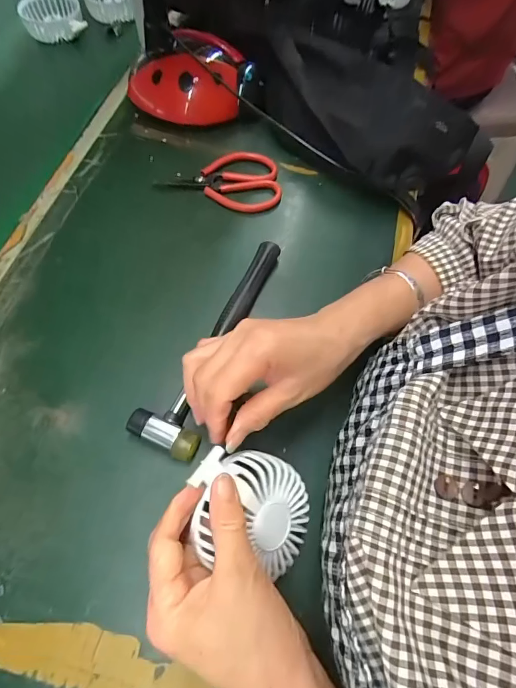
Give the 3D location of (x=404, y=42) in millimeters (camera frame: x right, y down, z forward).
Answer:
(201, -414, 522)

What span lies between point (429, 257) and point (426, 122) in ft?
0.74

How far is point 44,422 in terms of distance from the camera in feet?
1.08

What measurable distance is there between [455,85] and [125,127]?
658mm

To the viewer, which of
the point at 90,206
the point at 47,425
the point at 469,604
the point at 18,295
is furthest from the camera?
the point at 90,206

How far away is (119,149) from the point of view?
1.578 feet

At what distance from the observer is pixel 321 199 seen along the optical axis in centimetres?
46.6

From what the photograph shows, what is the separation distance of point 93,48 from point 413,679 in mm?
845

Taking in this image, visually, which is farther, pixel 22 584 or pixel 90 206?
pixel 90 206

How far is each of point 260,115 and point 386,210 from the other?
0.642 ft

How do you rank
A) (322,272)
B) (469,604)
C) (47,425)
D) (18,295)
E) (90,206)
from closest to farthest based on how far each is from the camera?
(469,604) < (47,425) < (18,295) < (90,206) < (322,272)

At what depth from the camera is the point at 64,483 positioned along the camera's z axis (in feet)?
1.02

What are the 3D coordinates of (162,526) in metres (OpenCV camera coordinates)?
(-0.058, 0.111, 0.230)

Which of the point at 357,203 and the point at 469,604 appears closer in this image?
the point at 469,604

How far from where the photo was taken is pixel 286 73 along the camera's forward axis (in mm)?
451

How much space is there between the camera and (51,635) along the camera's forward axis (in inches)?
10.66

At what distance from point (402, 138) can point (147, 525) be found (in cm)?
47.9

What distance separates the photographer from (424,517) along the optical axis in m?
0.20

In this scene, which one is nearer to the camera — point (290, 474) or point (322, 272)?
point (290, 474)

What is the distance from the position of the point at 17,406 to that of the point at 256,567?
255 millimetres

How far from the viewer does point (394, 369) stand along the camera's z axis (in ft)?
0.86

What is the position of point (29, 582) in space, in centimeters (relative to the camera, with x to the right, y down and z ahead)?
(-17.0, 17.8, 28.2)

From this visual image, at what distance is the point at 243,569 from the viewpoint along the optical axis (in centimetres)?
21.0
